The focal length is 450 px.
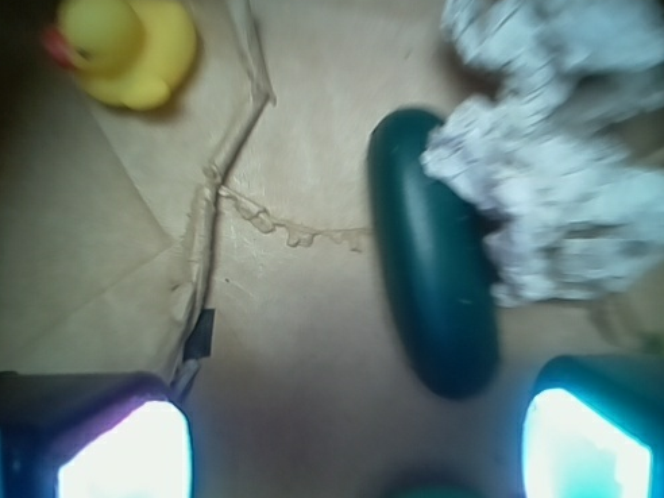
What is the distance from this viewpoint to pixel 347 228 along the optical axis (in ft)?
0.395

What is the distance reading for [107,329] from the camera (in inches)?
4.80

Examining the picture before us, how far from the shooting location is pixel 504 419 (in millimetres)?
114

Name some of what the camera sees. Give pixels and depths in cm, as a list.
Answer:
- plastic pickle [431,270]: 9.8 cm
- crumpled white paper wad [559,172]: 8.3 cm
- yellow rubber duck [126,43]: 10.5 cm

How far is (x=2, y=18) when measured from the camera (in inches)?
4.87

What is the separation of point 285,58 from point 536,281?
0.287 ft

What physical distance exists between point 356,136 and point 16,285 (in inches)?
4.19

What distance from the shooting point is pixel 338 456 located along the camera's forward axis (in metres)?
0.117

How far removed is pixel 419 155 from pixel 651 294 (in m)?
0.071

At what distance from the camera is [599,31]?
0.084m

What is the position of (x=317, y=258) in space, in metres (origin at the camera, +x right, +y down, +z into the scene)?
(-0.004, 0.003, 0.120)

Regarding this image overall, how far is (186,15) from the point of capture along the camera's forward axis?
114 mm

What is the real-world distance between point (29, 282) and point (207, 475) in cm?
7.5

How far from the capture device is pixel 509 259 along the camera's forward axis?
90 millimetres

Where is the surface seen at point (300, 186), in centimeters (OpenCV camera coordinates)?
(-0.9, -1.7, 12.2)

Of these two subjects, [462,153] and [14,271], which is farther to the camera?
[14,271]
